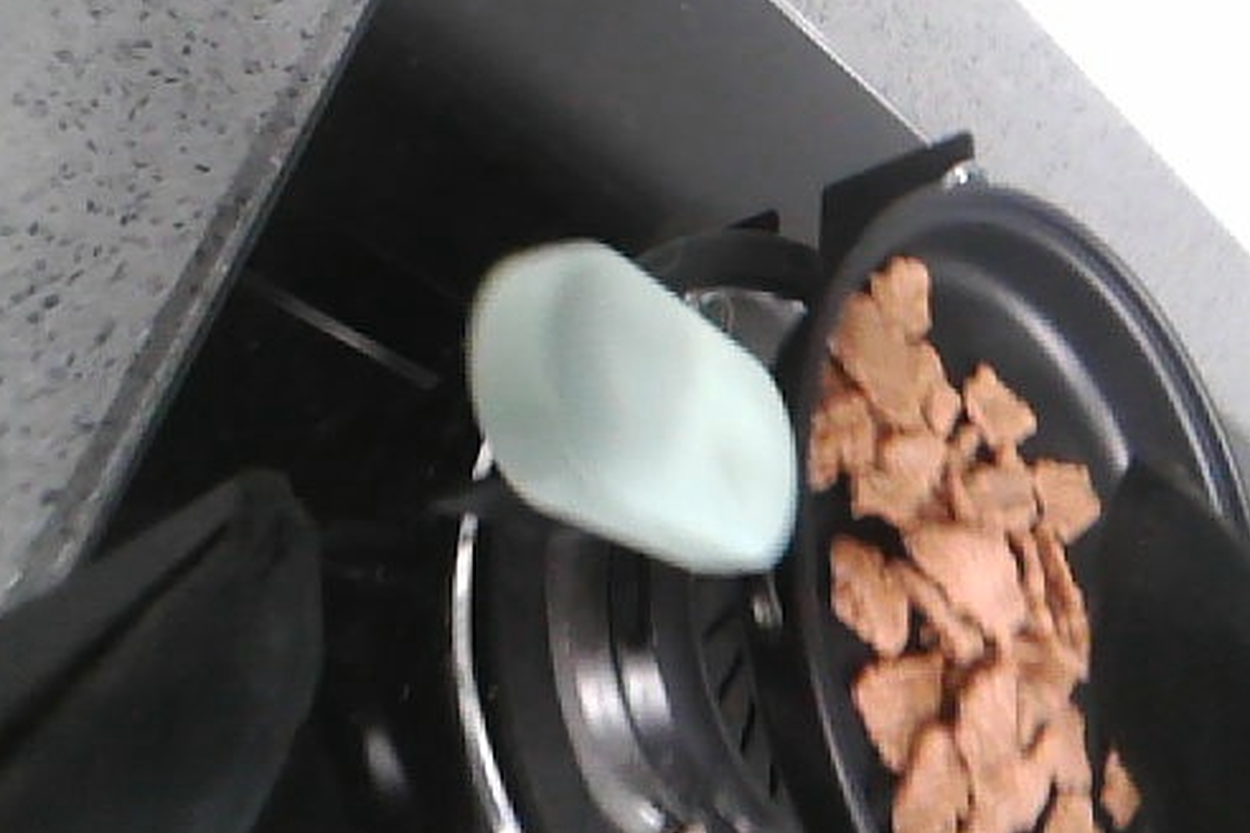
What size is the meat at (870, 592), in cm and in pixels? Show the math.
Physical size ≈ 1.9 cm
Edges: (870, 544), (870, 646)
Size in the image = 646 - 544 = 102 px
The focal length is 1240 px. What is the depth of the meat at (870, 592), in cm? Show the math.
Depth = focal length × physical size / size in the image = 1240 × 1.9 / 102 = 23.1 cm
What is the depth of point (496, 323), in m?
0.138
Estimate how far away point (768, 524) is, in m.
0.174
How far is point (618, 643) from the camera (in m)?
0.260
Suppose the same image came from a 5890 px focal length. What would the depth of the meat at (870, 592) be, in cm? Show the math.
Depth = focal length × physical size / size in the image = 5890 × 1.9 / 102 = 109.7 cm
